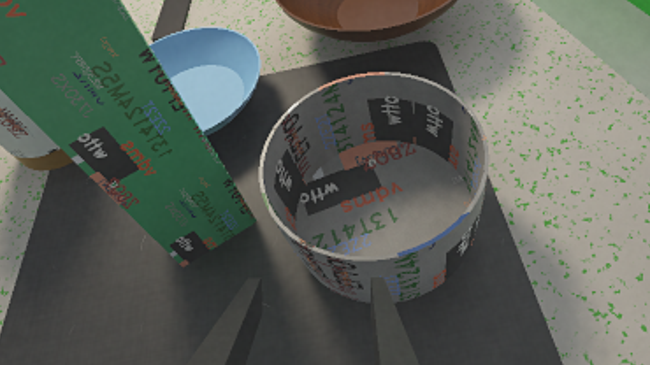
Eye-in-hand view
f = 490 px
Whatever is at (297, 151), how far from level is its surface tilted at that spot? About 87 deg.
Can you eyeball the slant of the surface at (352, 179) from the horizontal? About 0 deg.
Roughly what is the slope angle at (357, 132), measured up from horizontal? About 86 deg.
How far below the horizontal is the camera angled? About 55 deg.
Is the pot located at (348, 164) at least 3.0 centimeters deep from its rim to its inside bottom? Yep.
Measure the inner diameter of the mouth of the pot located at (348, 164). About 10.3 centimeters.
